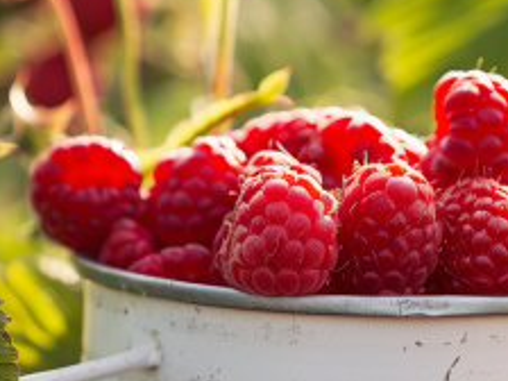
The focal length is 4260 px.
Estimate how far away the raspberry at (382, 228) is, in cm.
61.4
